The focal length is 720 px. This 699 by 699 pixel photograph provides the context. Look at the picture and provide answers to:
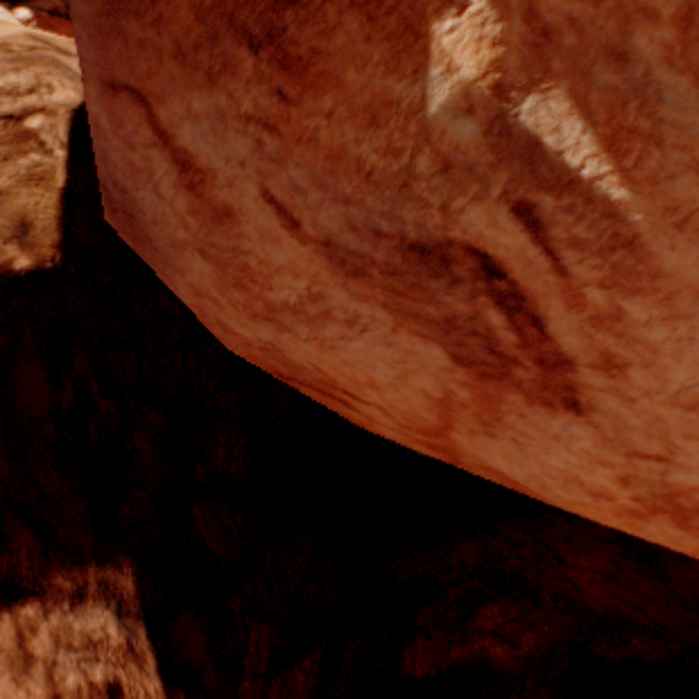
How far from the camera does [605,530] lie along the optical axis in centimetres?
926

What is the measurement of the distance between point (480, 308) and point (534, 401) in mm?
575

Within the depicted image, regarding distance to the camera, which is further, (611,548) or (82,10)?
(611,548)

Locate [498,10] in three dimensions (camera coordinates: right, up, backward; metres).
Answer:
(0.65, 1.50, -3.08)

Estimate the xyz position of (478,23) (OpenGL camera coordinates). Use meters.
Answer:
(0.56, 1.44, -3.10)

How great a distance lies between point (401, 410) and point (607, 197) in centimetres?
181

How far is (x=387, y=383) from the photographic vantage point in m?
4.29

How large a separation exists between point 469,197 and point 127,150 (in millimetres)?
2496

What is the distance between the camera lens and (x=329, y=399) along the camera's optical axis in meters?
4.94

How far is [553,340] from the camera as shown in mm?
3542

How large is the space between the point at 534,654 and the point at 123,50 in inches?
317

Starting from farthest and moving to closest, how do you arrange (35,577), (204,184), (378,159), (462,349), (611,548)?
(611,548)
(35,577)
(204,184)
(462,349)
(378,159)

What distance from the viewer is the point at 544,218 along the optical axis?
3.27 meters

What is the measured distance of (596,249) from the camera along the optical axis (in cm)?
325

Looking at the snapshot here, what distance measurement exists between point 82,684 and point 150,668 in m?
1.24

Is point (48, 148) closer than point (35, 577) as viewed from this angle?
No

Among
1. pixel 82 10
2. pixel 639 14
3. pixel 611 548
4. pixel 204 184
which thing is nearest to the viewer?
pixel 639 14

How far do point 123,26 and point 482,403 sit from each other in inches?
127

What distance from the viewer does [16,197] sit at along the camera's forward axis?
6547 mm

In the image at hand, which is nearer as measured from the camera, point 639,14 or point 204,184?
point 639,14

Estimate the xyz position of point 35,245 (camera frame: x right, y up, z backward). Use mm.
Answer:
(-2934, 990, -6470)

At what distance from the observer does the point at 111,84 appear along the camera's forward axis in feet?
15.0

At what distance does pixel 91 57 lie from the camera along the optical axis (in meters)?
4.68
